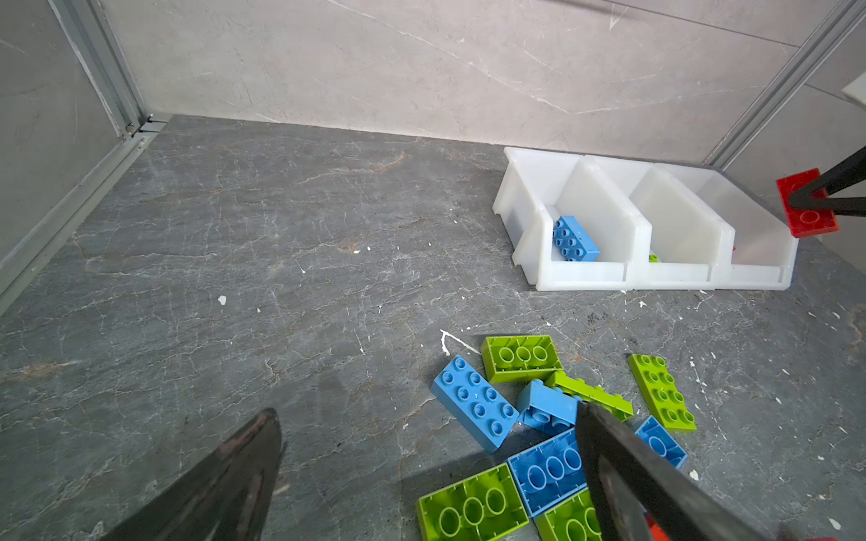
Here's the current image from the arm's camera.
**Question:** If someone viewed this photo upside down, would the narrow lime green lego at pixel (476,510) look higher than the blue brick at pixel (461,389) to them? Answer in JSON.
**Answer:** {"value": "yes"}

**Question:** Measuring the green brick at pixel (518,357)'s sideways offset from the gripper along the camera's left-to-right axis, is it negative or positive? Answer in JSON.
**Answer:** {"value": "positive"}

